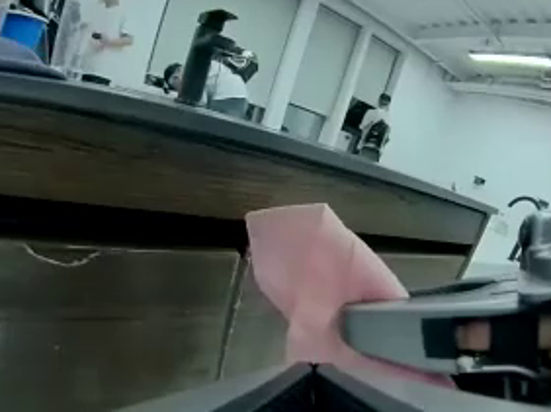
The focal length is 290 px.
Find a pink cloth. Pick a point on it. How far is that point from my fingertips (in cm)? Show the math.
Where the fingertips would meet: pixel (324, 359), depth ≈ 11.0 cm
Pink cloth: pixel (309, 264), depth ≈ 18.6 cm
Forward = object depth − fingertip depth = 18.6 − 11.0 = 7.6 cm
Right of the fingertips ≈ -0.4 cm
Down from the fingertips ≈ -2.7 cm
Straight-line distance = √(forward² + right² + down²) = √(7.6² + (-0.4)² + (-2.7)²) = 8.1 cm
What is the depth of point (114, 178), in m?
0.154
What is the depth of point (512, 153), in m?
3.903
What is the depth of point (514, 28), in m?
2.632
